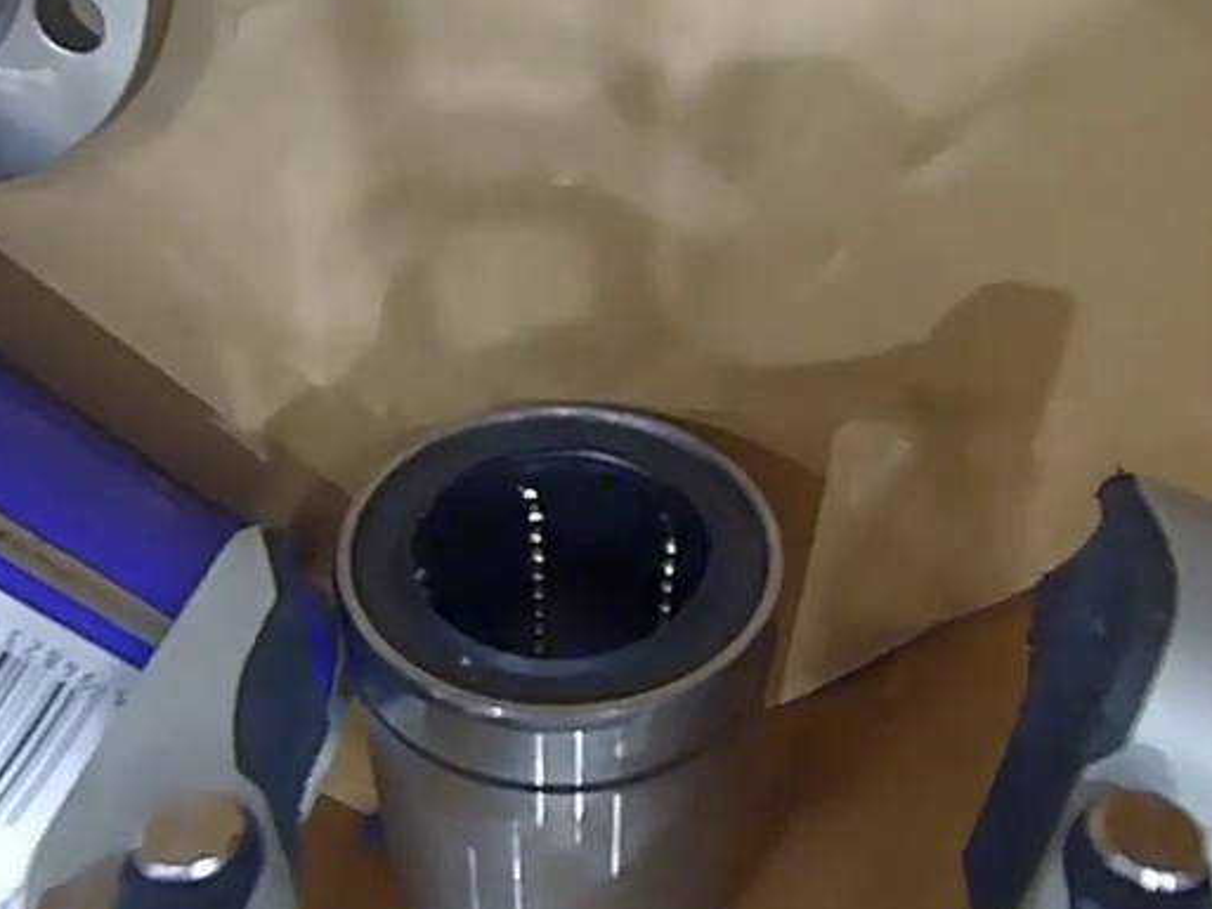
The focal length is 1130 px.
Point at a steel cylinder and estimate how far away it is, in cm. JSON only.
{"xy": [561, 589], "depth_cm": 13.7}
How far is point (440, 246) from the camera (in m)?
0.129
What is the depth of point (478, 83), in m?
0.116
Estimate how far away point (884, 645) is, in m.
0.170
